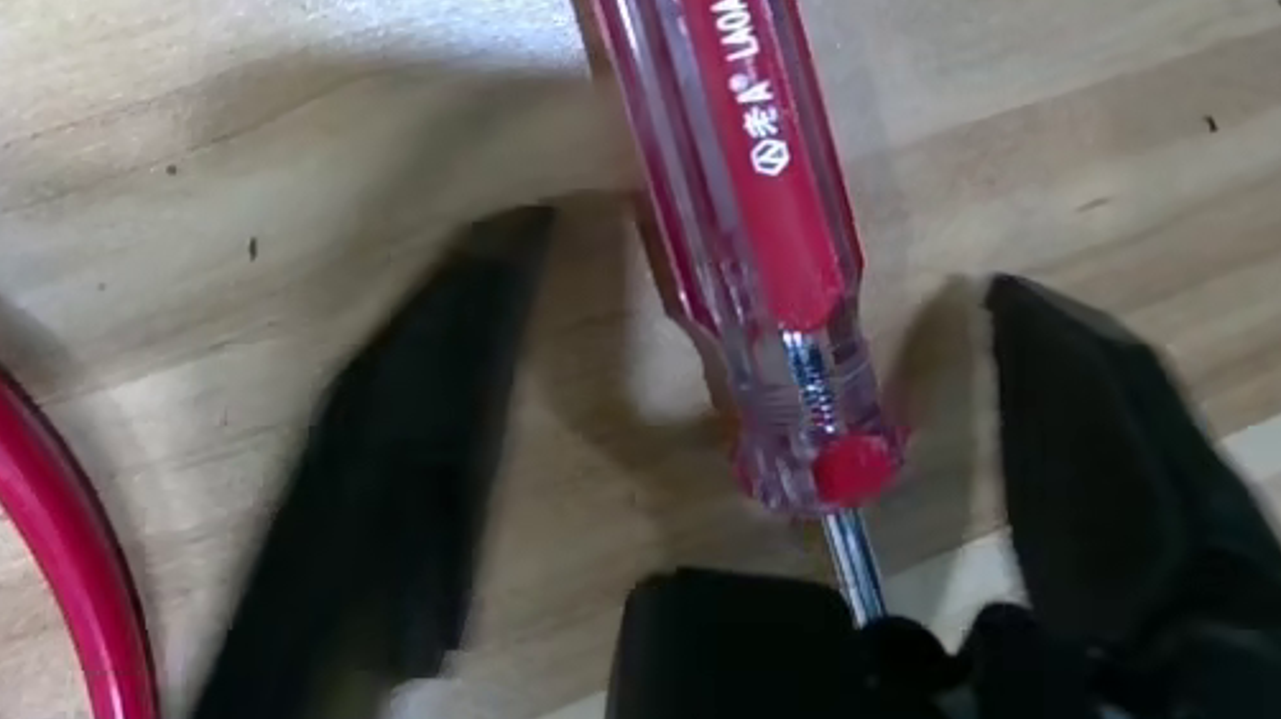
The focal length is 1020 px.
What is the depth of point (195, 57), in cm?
11.4
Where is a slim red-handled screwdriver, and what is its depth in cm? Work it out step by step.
Location: (718, 121)
Edges: (654, 222), (841, 171)
Size in pixels = sqrt((841 - 654)^2 + (222 - 171)^2) = 194 px
Real size: about 2.2 cm
Depth = focal length * real size / size in pixels = 1020 * 2.2 / 194 = 11.6 cm
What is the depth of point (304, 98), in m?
0.117
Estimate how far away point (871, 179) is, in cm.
13.2
